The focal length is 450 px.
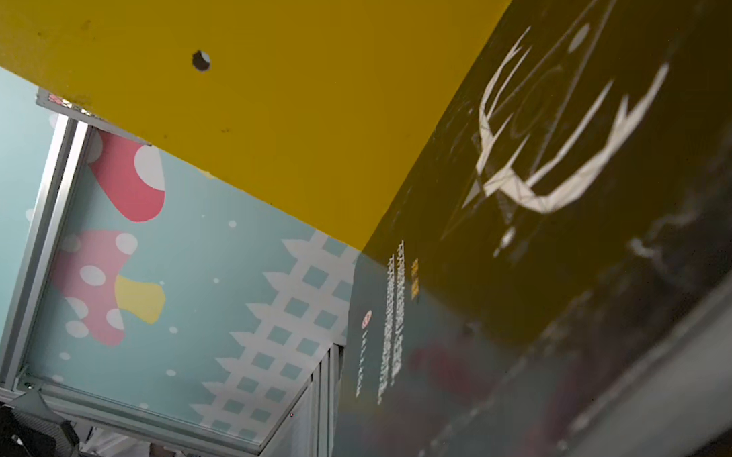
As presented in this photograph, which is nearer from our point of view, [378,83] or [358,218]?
[378,83]

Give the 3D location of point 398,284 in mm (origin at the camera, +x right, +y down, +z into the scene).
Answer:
(10, 16, 135)

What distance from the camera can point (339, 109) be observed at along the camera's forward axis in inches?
6.83

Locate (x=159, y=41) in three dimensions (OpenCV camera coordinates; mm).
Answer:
(-69, -58, 161)

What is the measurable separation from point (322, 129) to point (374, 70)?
0.028 meters

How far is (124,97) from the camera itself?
0.169 meters

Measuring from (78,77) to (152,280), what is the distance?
0.540m

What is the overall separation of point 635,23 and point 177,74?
0.474ft

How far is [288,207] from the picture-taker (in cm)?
19.2

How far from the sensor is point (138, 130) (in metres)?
0.175

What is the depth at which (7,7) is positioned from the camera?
0.155m

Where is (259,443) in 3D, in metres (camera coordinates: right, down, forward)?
(-0.197, 0.376, 0.827)

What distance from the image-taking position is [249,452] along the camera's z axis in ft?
2.678

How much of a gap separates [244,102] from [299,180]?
3.4cm

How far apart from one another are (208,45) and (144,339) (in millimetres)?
648

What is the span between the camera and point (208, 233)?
624 millimetres

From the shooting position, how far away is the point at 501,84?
5.02 inches

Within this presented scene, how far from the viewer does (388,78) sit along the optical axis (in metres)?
0.169

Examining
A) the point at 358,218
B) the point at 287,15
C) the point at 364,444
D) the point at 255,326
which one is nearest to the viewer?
the point at 364,444

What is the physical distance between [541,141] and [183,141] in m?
0.137

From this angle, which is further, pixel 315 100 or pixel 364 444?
pixel 315 100

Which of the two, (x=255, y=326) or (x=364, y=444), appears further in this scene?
(x=255, y=326)

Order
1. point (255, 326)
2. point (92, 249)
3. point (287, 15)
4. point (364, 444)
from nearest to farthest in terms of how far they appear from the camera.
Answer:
1. point (364, 444)
2. point (287, 15)
3. point (92, 249)
4. point (255, 326)
